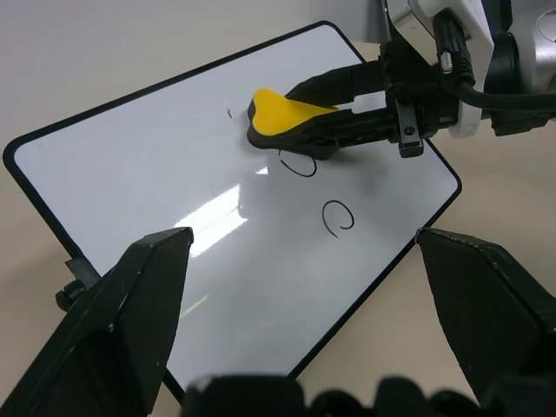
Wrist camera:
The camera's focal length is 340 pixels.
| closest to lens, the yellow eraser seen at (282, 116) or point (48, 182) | Point (48, 182). |
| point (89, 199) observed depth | 7.2 inches. |
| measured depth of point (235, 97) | 9.7 inches. |
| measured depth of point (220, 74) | 9.8 inches. |
